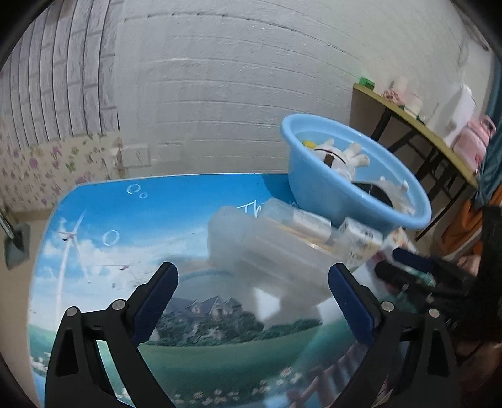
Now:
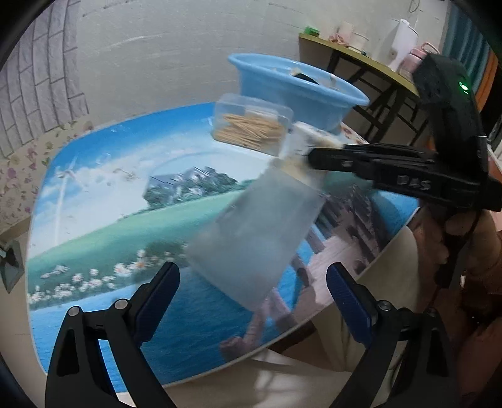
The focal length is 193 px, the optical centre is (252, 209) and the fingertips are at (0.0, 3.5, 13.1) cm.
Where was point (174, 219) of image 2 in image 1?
[186, 363]
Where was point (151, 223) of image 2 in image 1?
[159, 362]
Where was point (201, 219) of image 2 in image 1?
[217, 370]
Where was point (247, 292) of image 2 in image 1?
out of view
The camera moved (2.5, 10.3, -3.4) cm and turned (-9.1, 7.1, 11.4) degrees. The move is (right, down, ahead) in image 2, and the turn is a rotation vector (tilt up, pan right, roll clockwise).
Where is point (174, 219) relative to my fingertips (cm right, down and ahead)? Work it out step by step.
Same point in image 1: (186, 363)
Lens distortion: too large to triangulate
Estimated depth ~ 15.6 cm
Right of the camera ~ -6.7 cm
Down from the camera ~ 0.8 cm
From the fingertips = (right, down, depth) - fingertips = (-6.7, 0.8, 15.6) - (0.0, 3.5, 13.1) = (-6.7, -2.7, 2.5) cm
Between the fingers? no
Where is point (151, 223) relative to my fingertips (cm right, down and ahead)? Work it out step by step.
Same point in image 1: (159, 362)
Lens distortion: too large to triangulate
Estimated depth ~ 14.9 cm
Right of the camera ~ -8.6 cm
Down from the camera ~ 1.2 cm
From the fingertips = (right, down, depth) - fingertips = (-8.6, 1.2, 14.9) - (0.0, 3.5, 13.1) = (-8.6, -2.3, 1.8) cm
Between the fingers? no
